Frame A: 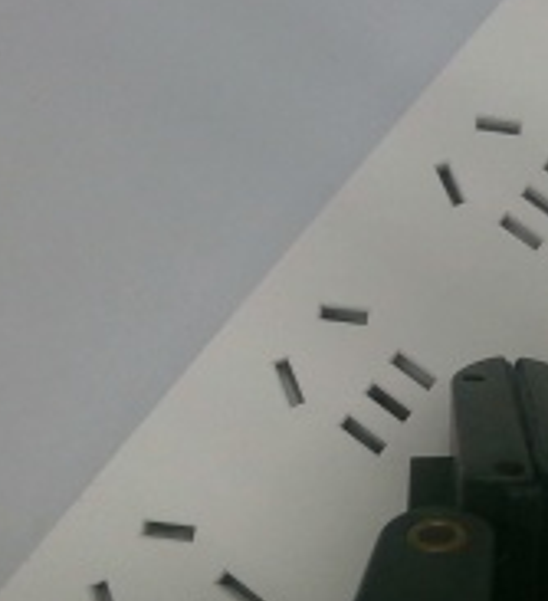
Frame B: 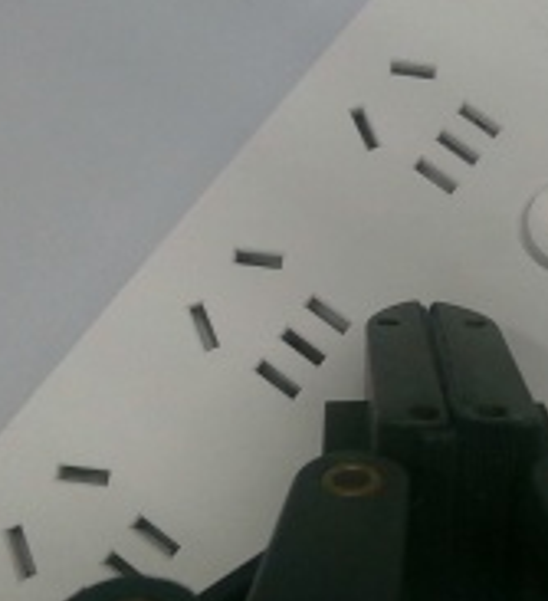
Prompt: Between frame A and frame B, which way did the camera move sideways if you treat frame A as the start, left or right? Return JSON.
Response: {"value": "right"}

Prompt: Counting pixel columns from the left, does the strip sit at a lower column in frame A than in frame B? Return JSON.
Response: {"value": "no"}

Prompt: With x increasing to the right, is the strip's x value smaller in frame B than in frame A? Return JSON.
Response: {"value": "yes"}

